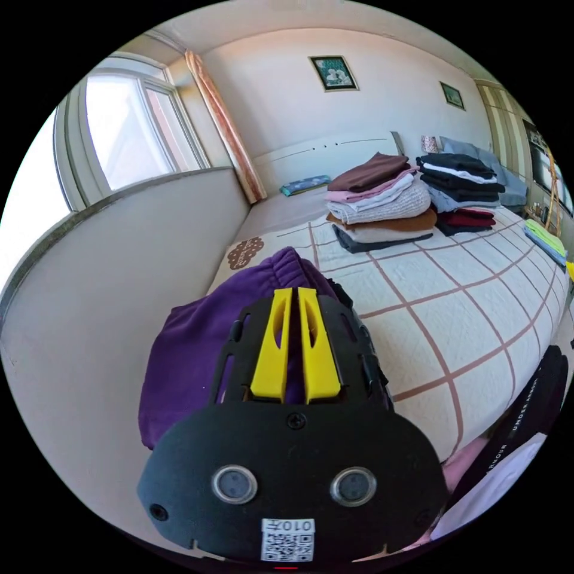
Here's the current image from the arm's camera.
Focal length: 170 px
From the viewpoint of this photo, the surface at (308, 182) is 1736 mm away.
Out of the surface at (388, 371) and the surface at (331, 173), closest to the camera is the surface at (388, 371).
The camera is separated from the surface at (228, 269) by 866 mm.
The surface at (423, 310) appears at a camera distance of 366 mm.
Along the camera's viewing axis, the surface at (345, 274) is 567 mm out.
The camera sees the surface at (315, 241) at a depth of 794 mm.
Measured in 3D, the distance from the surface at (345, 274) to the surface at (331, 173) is 2157 mm.
